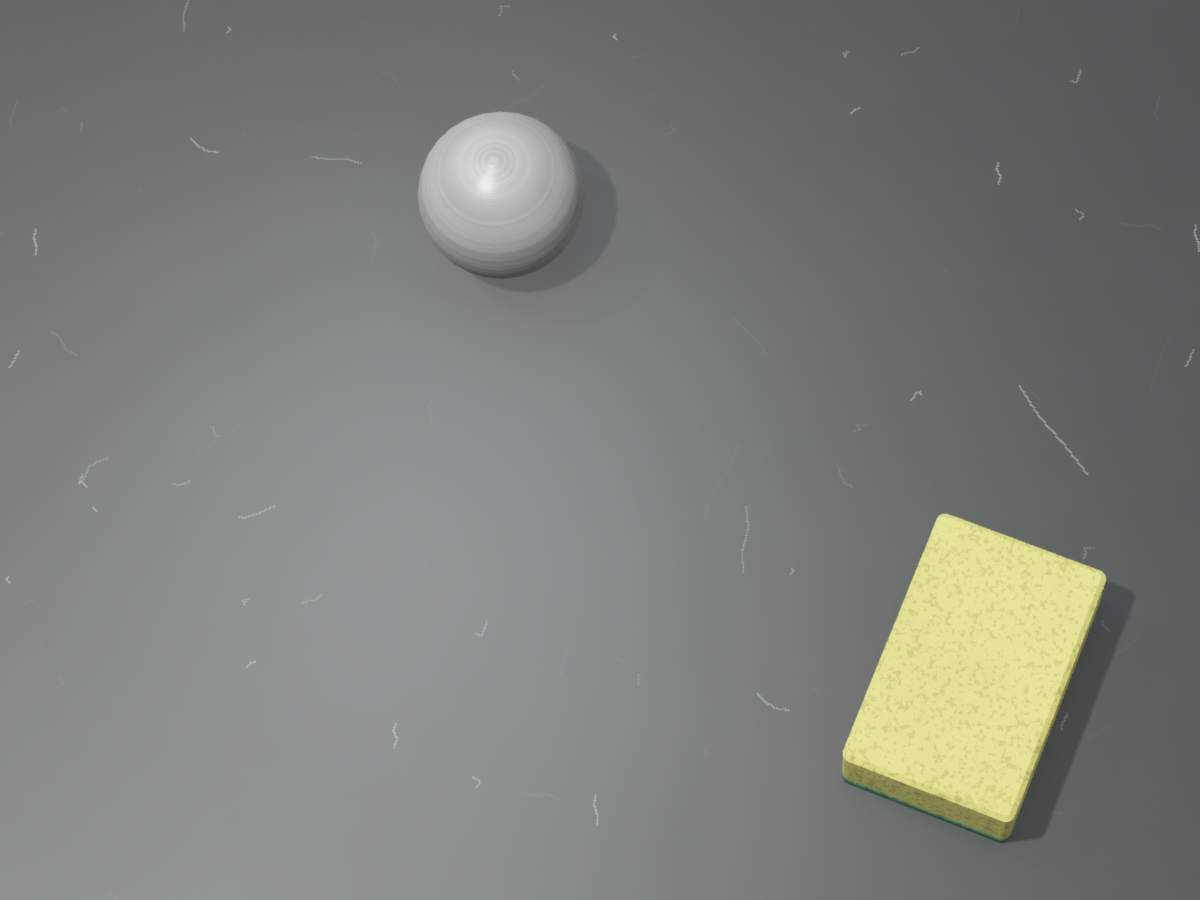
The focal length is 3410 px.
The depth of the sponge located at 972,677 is 1.3 m.
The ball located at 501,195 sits 1.3 m from the camera.
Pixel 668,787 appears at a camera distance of 1.3 m.
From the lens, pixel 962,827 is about 1.3 m away.
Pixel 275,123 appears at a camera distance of 1.4 m.
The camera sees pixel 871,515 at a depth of 1.3 m.
